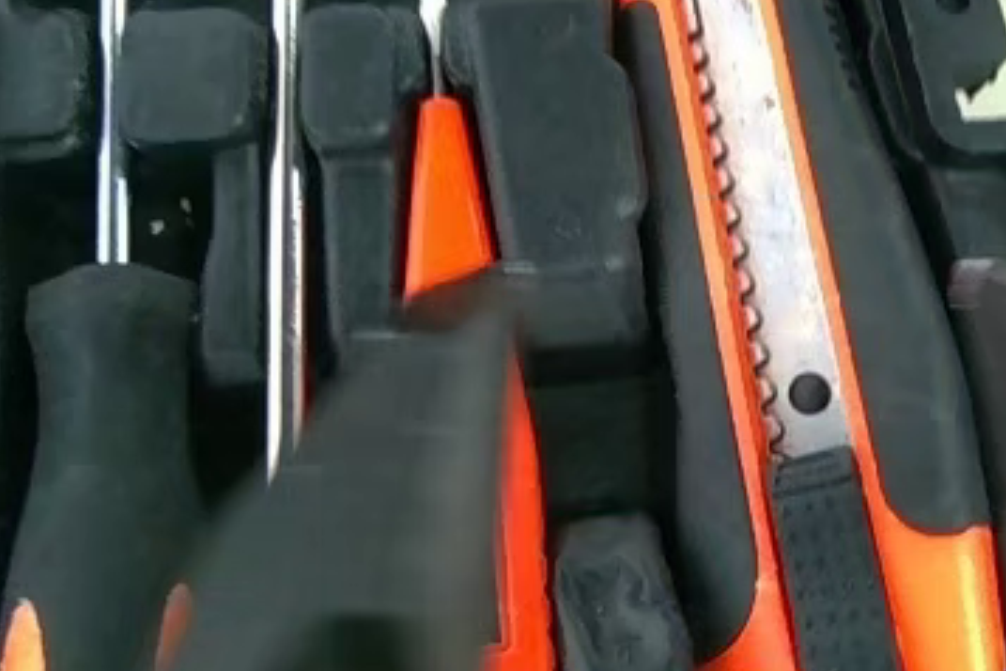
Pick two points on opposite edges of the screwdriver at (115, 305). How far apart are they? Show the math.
Physical size ≈ 1.9 cm
Opposite edges: (28, 298), (190, 312)
Apparent size = √((190 - 28)² + (312 - 298)²) = 163 px
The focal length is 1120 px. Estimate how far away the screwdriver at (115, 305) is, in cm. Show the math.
Depth = focal length · physical size / apparent size = 1120 · 1.9 / 163 = 13.1 cm
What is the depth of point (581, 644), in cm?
13.0
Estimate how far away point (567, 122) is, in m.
0.147
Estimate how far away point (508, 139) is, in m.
0.146
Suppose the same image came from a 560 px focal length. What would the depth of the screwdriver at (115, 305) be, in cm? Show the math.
Depth = focal length · physical size / apparent size = 560 · 1.9 / 163 = 6.5 cm
